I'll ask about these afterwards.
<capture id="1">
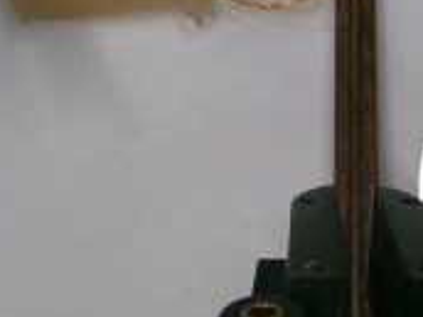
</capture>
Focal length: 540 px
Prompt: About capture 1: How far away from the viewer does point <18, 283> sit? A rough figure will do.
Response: about 16 cm

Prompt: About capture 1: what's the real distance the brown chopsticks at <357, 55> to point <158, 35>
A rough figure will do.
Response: about 8 cm

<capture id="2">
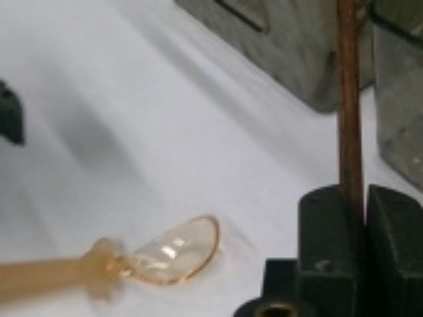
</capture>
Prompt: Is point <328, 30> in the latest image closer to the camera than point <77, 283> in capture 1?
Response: no

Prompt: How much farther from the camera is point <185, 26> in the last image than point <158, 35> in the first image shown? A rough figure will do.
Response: 12 cm

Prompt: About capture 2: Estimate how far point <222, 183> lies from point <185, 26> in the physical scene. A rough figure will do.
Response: about 12 cm

